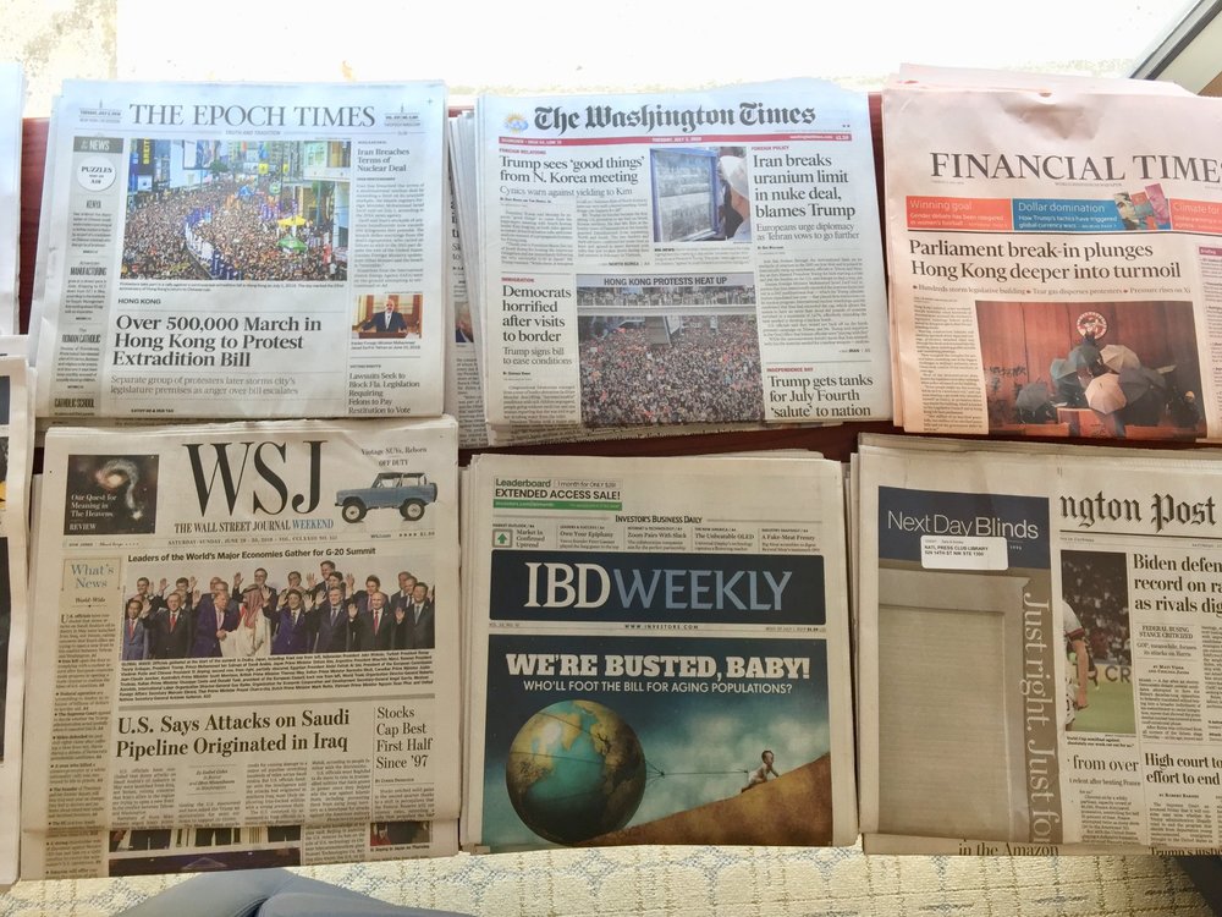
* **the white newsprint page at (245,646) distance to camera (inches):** 29.8
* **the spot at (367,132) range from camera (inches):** 32.6
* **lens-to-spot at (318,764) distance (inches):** 29.6
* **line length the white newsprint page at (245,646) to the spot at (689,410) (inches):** 13.5
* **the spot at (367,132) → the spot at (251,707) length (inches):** 16.4
